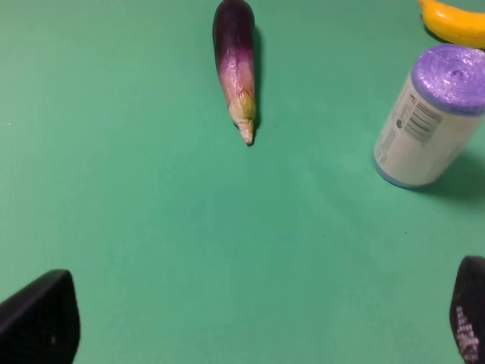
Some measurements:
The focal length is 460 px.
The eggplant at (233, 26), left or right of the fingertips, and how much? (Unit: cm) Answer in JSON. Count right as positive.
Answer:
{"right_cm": -1.5}
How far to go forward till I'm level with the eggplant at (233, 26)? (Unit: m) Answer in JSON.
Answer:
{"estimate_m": 0.374}
